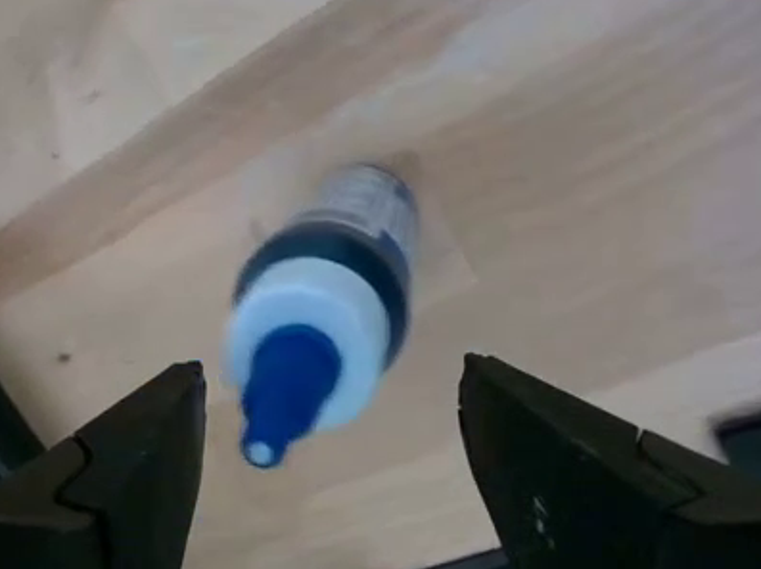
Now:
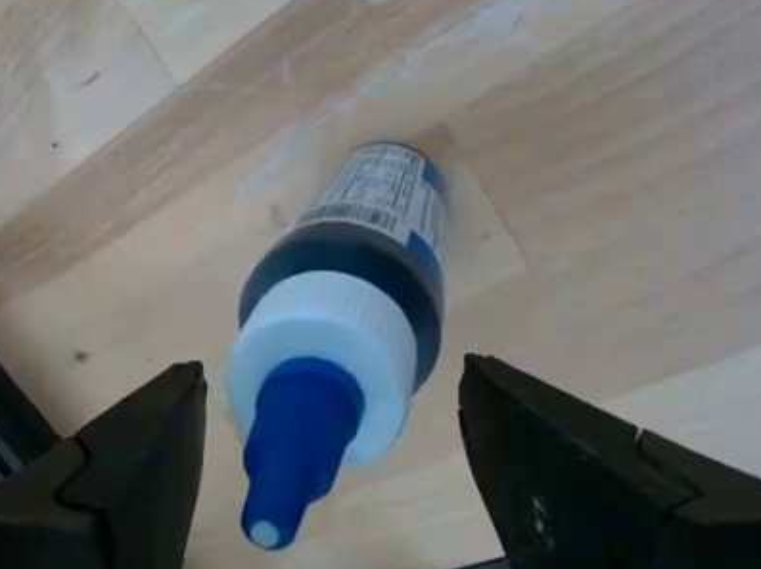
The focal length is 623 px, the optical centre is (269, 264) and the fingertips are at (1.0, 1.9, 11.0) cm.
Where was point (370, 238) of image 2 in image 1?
[349, 232]
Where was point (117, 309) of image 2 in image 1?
[104, 312]
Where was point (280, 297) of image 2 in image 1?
[273, 277]
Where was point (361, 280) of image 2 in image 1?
[342, 266]
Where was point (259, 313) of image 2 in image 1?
[255, 289]
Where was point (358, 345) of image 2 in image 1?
[341, 318]
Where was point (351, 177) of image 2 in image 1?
[330, 191]
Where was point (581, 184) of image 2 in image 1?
[531, 208]
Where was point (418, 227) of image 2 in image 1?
[389, 228]
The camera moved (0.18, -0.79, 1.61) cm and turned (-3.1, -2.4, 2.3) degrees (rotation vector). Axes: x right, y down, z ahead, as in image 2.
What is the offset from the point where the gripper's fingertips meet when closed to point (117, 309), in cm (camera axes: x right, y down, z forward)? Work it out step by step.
In image 1: (104, 312)
Lens distortion: small
Without the rotation = (104, 312) rotated by (3.1, 2.4, -2.3) degrees = (133, 284)
Parallax in y = 284 - 309 = -25 px
Pixels from centre = 284 - 264 = 20 px
Depth = (focal length * move down - pixels from centre * move ahead) / parallax = (623 * (-0.79) - 20 * 1.61) / (-25) = (-492.17 - 32.2) / (-25) = -524.37 / (-25) = 21.0 cm
Right of the camera = (x - centre x) * depth / focal length = (117 - 269) * 21.0 / 623 = -5.1 cm
Down from the camera = (y - centre y) * depth / focal length = (309 - 264) * 21.0 / 623 = 1.5 cm
From the fingertips = (right, down, depth) - fingertips = (-5.1, 1.5, 21.0) - (1.0, 1.9, 11.0) = (-6.1, -0.4, 10.0) cm
Between the fingers? no
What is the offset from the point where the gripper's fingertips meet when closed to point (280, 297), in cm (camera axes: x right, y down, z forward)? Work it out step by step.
In image 1: (273, 277)
Lens distortion: small
Without the rotation = (273, 277) rotated by (3.1, 2.4, -2.3) degrees = (299, 243)
Parallax in y = 243 - 297 = -54 px
Pixels from centre = 243 - 264 = -21 px
Depth = (focal length * move down - pixels from centre * move ahead) / parallax = (623 * (-0.79) - (-21) * 1.61) / (-54) = (-492.17 - (-33.81)) / (-54) = -458.36 / (-54) = 8.5 cm
Right of the camera = (x - centre x) * depth / focal length = (280 - 269) * 8.5 / 623 = 0.2 cm
Down from the camera = (y - centre y) * depth / focal length = (297 - 264) * 8.5 / 623 = 0.5 cm
From the fingertips = (right, down, depth) - fingertips = (0.2, 0.5, 8.5) - (1.0, 1.9, 11.0) = (-0.8, -1.4, -2.5) cm
Between the fingers? no
